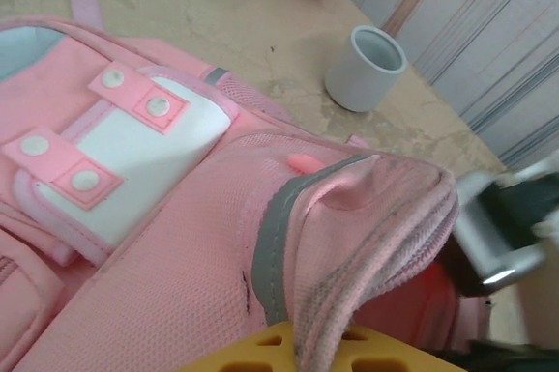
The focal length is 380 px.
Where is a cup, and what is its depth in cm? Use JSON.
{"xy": [372, 50], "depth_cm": 45.3}
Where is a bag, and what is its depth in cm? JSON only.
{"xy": [293, 225], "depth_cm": 10.4}
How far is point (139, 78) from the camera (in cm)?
24.7
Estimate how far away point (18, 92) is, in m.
0.222
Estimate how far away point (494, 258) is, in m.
0.123
